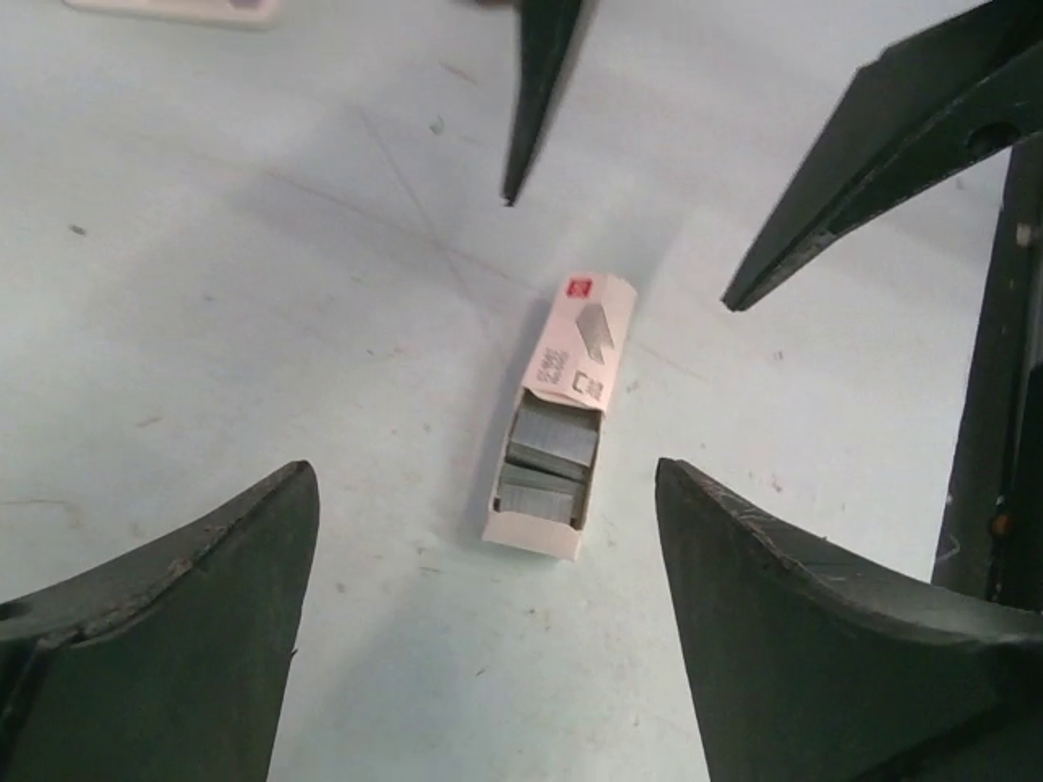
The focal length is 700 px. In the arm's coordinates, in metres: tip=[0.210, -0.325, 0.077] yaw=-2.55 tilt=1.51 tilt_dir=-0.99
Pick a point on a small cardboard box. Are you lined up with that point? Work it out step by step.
Small cardboard box: at (535, 522)
Where the gripper would land, going straight down: (463, 591)
Offset right in the picture ≈ 0.020 m
Offset up in the picture ≈ 0.019 m
Picture right, in the arm's axes = (cos(yaw), sin(yaw)) = (cos(-2.55), sin(-2.55)) = (-0.830, -0.558)
Picture up, in the arm's axes = (-sin(yaw), cos(yaw)) = (0.558, -0.830)
Move = offset right · picture right + offset up · picture up = 0.020 · (-0.830, -0.558) + 0.019 · (0.558, -0.830) = (-0.006, -0.027) m
Goal = tip + move = (0.210, -0.325) + (-0.006, -0.027) = (0.204, -0.352) m
Distance to move = √((-0.006)² + (-0.027)²) = 0.028 m
Lined up (within 0.02 m)? 0.028 ≥ 0.02, so no
